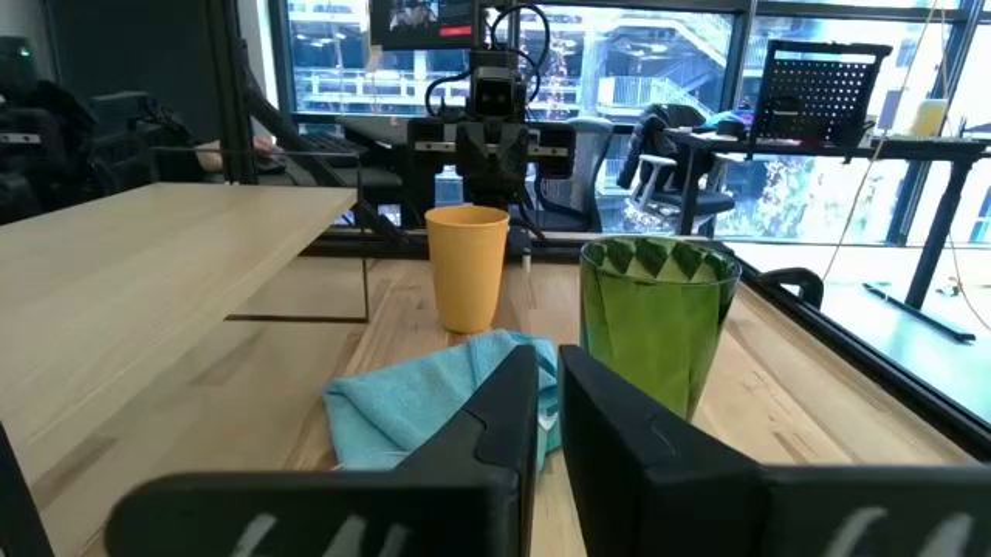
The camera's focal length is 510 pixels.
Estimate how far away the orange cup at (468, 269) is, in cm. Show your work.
Physical span ≈ 6.8 cm
Endpoints: (434, 269), (500, 269)
Apparent span = 500 - 434 = 66 px
Distance = focal length * physical span / apparent span = 510 * 6.8 / 66 = 52.5 cm
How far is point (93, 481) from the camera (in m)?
0.319
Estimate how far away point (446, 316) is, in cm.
53.7
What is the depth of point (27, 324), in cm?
20.5
